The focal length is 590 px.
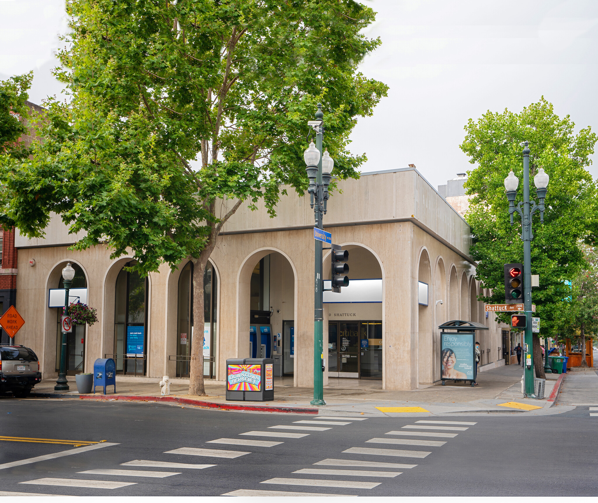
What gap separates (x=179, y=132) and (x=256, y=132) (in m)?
2.31

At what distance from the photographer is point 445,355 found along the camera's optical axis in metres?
23.0

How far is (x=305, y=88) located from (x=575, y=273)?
16922mm

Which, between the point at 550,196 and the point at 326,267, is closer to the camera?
the point at 326,267

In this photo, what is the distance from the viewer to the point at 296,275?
2250 cm

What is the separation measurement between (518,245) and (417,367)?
9135 mm

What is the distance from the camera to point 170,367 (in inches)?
982

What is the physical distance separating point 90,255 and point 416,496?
2349 cm

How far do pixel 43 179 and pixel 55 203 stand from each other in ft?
7.32

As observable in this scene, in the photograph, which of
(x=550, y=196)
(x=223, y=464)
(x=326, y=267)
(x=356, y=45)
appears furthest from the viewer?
(x=550, y=196)

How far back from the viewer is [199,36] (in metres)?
17.8

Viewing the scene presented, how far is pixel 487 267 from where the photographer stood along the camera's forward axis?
28172 millimetres

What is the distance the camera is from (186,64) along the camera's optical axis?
17.2m

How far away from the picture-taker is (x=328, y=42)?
62.7 ft

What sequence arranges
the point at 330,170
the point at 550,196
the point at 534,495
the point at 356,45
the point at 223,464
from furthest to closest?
1. the point at 550,196
2. the point at 356,45
3. the point at 330,170
4. the point at 223,464
5. the point at 534,495

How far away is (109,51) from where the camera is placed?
17.1 meters

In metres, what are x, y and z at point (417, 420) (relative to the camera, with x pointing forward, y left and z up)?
(13.91, -2.79, -3.99)

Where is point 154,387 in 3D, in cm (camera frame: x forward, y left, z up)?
(2189, 535, -506)

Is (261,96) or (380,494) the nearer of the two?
(380,494)

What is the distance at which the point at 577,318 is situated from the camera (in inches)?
1852

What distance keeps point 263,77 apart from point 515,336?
44932 mm

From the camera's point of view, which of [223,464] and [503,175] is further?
[503,175]

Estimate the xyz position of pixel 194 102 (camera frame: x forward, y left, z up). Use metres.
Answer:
(18.52, 3.30, 4.68)
